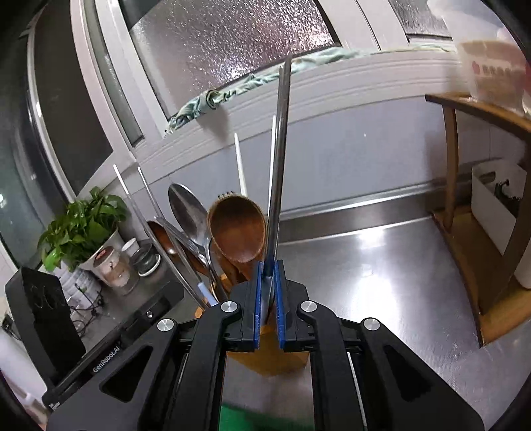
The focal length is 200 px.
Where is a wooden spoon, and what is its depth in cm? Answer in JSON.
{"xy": [236, 222], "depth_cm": 15.2}
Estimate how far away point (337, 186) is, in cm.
29.4
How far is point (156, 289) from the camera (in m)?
0.387
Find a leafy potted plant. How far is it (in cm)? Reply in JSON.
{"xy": [102, 214], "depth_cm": 40.0}
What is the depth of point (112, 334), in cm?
8.4
